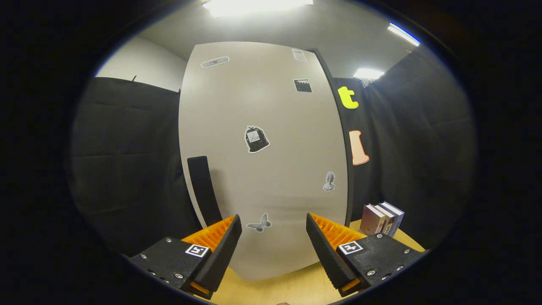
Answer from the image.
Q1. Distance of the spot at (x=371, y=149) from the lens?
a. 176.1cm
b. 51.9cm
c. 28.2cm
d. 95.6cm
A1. d.

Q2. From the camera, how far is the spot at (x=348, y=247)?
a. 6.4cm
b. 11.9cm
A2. a.

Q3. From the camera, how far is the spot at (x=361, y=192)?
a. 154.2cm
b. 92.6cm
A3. b.

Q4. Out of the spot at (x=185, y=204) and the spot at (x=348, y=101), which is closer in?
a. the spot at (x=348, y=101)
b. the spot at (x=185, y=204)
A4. b.

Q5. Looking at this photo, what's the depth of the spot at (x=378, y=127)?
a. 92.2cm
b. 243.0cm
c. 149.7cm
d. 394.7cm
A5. a.

